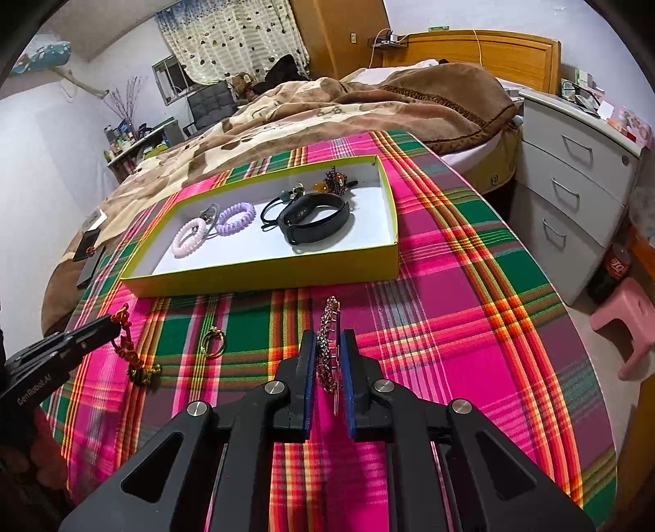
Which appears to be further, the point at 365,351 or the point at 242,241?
the point at 242,241

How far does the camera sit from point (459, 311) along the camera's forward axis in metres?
0.144

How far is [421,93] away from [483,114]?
0.269 metres

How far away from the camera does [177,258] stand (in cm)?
26.0

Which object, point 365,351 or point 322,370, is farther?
point 365,351

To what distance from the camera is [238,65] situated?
5.742 feet

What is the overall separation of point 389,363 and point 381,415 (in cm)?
7.3

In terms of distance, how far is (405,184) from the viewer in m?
0.255

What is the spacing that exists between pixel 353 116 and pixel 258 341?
79.4 cm

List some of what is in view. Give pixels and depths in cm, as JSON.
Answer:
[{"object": "rhinestone clip", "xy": [328, 348], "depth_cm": 11.2}, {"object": "beaded clip", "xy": [336, 177], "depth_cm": 24.0}]

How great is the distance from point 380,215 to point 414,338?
0.412ft

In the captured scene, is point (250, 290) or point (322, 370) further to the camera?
point (250, 290)

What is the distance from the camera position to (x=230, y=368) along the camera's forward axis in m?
0.154

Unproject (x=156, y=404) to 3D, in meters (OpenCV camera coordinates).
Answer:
(-0.128, 0.099, 0.140)

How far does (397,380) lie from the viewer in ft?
0.413

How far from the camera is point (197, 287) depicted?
0.649 ft

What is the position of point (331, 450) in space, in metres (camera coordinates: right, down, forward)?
(0.003, 0.091, 0.107)

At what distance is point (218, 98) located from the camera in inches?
72.98
